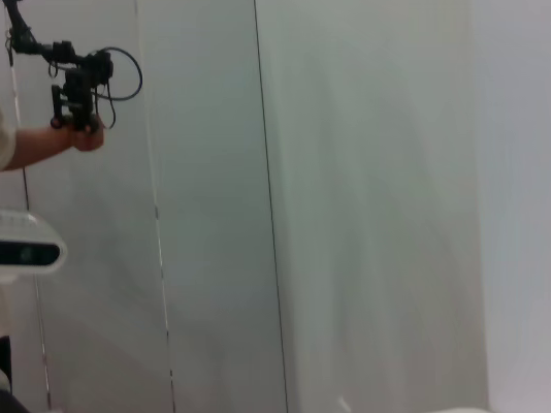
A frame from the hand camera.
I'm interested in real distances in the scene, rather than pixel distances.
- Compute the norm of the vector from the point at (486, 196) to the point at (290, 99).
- about 1.0 m
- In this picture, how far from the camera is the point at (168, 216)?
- about 1.9 m
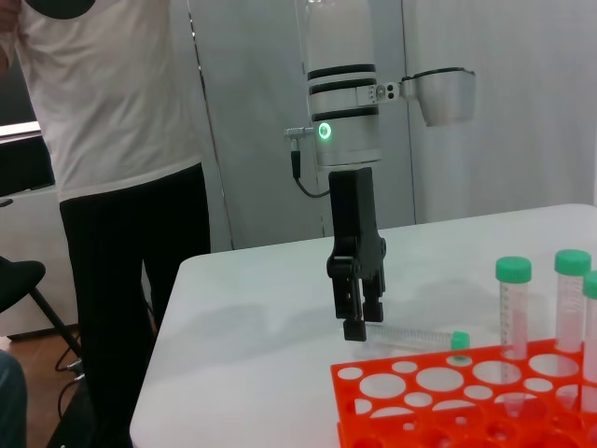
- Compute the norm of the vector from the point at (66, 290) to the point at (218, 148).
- about 0.7 m
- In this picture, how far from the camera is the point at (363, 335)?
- about 0.5 m
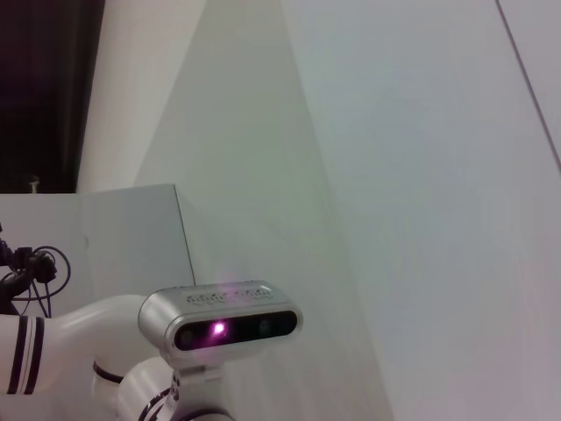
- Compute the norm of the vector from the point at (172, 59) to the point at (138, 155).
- about 0.7 m
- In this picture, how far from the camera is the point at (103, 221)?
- about 2.1 m
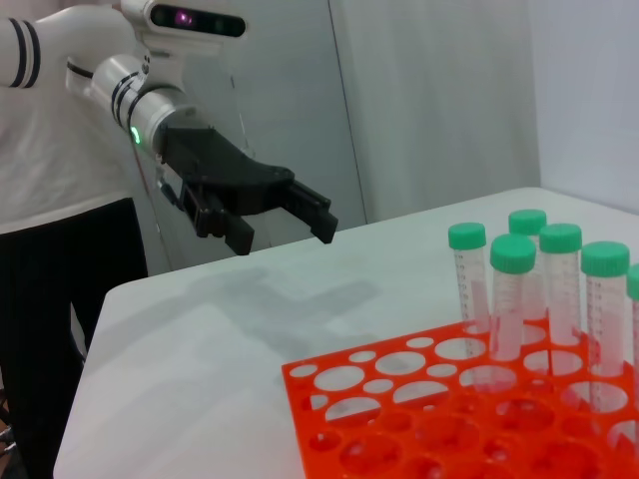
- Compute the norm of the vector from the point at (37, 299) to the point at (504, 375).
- about 1.0 m
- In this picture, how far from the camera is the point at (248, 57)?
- about 2.0 m
